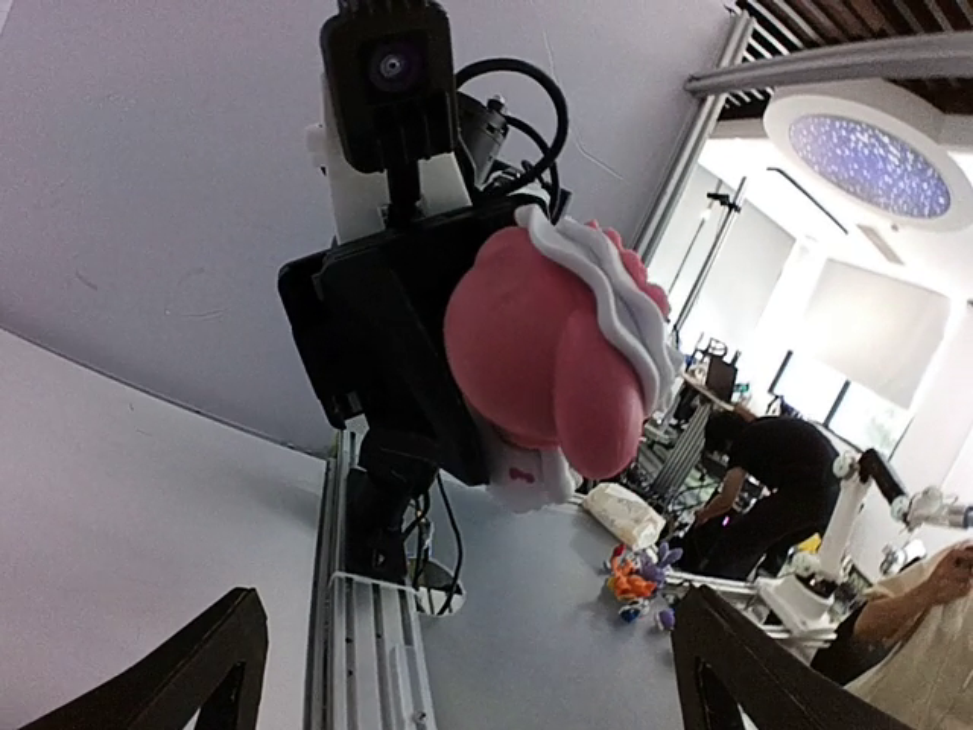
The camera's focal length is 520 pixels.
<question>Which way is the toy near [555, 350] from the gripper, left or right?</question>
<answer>right</answer>
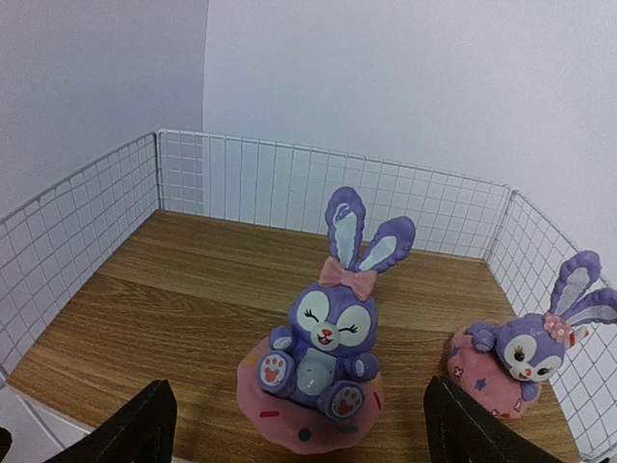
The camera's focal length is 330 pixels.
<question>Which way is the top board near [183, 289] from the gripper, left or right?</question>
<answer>left</answer>
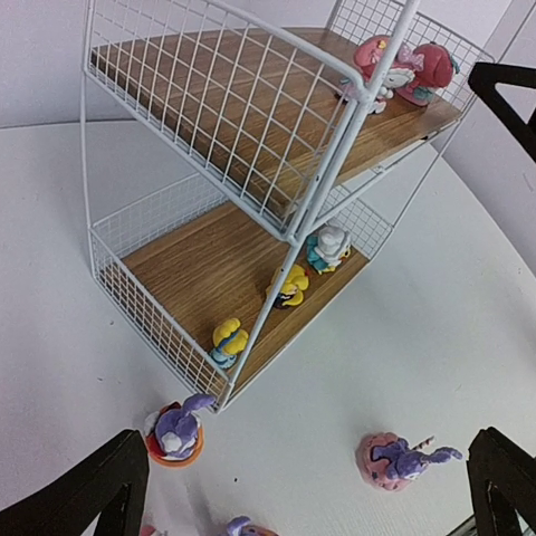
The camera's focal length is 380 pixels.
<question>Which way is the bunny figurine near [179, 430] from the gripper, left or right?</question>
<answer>left</answer>
